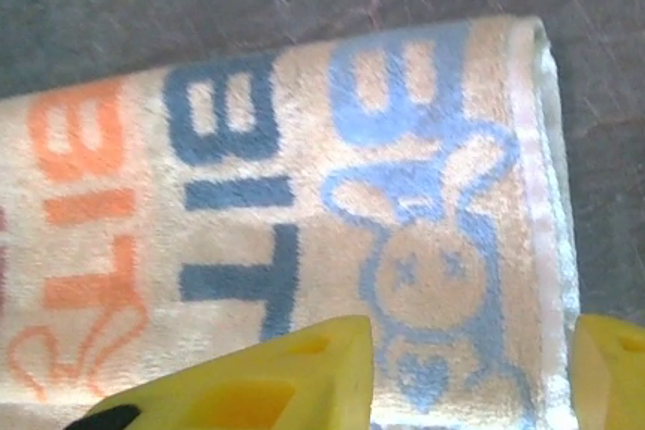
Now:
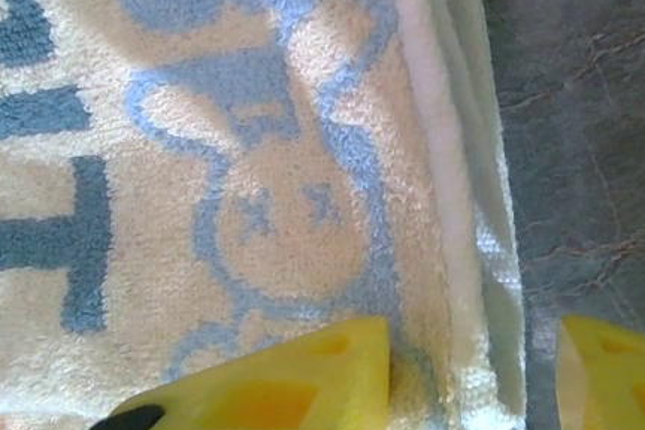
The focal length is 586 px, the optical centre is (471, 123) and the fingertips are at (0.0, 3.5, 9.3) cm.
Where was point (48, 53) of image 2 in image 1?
[274, 153]
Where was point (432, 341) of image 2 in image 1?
[526, 361]
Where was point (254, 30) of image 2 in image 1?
[423, 151]
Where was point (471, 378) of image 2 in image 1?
[554, 384]
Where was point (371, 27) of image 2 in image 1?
[502, 154]
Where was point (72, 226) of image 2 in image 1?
[269, 271]
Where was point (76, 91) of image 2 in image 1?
[288, 180]
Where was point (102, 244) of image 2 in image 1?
[291, 285]
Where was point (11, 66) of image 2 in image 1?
[246, 160]
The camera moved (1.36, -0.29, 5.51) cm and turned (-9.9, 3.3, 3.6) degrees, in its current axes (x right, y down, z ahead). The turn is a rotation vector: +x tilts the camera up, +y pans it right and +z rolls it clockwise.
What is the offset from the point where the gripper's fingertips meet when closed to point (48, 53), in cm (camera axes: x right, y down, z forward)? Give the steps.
Same point in image 1: (274, 153)
Lens distortion: small
With the camera's turn undone = (274, 153) rotated by (9.9, -3.3, -3.6) degrees = (234, 65)
Shift in x = 234 − 48 = 186 px
Pixels from centre = 234 − 471 = -237 px
Depth = (focal length × move right − pixels from centre × move ahead) / shift = (586 × 1.36 − (-237) × 5.51) / 186 = (796.96 − (-1305.87)) / 186 = 2102.83 / 186 = 11.3 cm
Right of the camera ≈ -8.3 cm
Down from the camera ≈ -1.4 cm
Offset = (right, down, depth) − fingertips = (-8.3, -1.4, 11.3) − (0.0, 3.5, 9.3) = (-8.3, -4.9, 2.0) cm
If I closed now, would that point be between the fingertips? no
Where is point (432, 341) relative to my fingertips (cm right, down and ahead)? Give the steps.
Same point in image 1: (526, 361)
Lens distortion: small
With the camera's turn undone = (526, 361) rotated by (9.9, -3.3, -3.6) degrees = (501, 246)
Shift in y = 246 − 341 = -95 px
Pixels from centre = 246 − 123 = 123 px
Depth = (focal length × move down − pixels from centre × move ahead) / shift = (586 × (-0.29) − 123 × 5.51) / (-95) = (-169.94 − 677.73) / (-95) = -847.67 / (-95) = 8.9 cm
Right of the camera = (x − centre x) × depth / focal length = (432 − 471) × 8.9 / 586 = -0.6 cm
Down from the camera = (y − centre y) × depth / focal length = (341 − 123) × 8.9 / 586 = 3.3 cm
Offset = (right, down, depth) − fingertips = (-0.6, 3.3, 8.9) − (0.0, 3.5, 9.3) = (-0.6, -0.2, -0.4) cm
If I closed now, would that point be between the fingertips? yes
